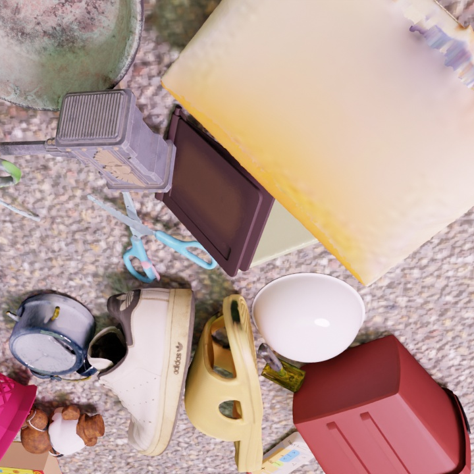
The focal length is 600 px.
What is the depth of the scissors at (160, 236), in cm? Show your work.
Edge pixels: (88, 195), (217, 265)
Actual size across the view ≈ 13.4 cm
Apparent size = √((217 - 88)² + (265 - 195)²) = 147 px
Depth = focal length · actual size / apparent size = 600 · 13.4 / 147 = 54.7 cm
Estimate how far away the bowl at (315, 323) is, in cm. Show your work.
Edge pixels: (252, 317), (365, 317)
Actual size across the view ≈ 11.0 cm
Apparent size = 365 - 252 = 113 px
Depth = focal length · actual size / apparent size = 600 · 11.0 / 113 = 58.4 cm
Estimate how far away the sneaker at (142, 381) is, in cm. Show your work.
Edge pixels: (155, 287), (138, 451)
Actual size across the view ≈ 17.5 cm
Apparent size = √((155 - 138)² + (451 - 287)²) = 165 px
Depth = focal length · actual size / apparent size = 600 · 17.5 / 165 = 63.6 cm
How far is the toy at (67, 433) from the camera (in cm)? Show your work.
Edge pixels: (20, 435), (104, 426)
Actual size across the view ≈ 10.7 cm
Apparent size = √((104 - 20)² + (435 - 426)²) = 84 px
Depth = focal length · actual size / apparent size = 600 · 10.7 / 84 = 76.4 cm
